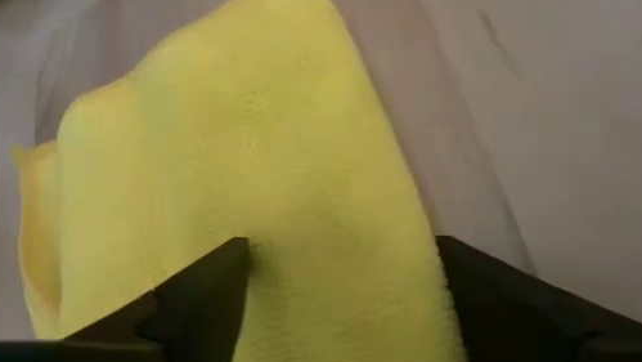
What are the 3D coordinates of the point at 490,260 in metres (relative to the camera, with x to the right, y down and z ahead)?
(0.037, 0.017, 0.091)

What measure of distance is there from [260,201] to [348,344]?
44mm

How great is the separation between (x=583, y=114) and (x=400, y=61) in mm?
51

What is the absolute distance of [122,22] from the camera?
18.2 cm

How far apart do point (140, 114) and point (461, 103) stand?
10.4 cm

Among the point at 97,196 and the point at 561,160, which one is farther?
the point at 97,196

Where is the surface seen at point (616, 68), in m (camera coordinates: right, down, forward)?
(0.073, -0.028, 0.104)

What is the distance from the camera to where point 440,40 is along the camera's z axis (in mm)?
123

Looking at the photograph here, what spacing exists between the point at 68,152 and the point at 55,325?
61 mm

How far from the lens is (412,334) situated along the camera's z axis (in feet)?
0.32

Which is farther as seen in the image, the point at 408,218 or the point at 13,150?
the point at 13,150

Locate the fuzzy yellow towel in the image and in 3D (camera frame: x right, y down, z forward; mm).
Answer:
[284,141], at (-10, -11, 120)

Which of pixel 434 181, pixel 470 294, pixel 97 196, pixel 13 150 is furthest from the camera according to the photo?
pixel 13 150

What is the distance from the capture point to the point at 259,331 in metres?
0.11

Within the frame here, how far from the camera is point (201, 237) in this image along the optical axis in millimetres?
121

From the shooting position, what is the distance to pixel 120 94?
0.15 meters

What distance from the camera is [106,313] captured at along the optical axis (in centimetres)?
13.0

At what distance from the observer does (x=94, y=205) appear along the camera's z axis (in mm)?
141
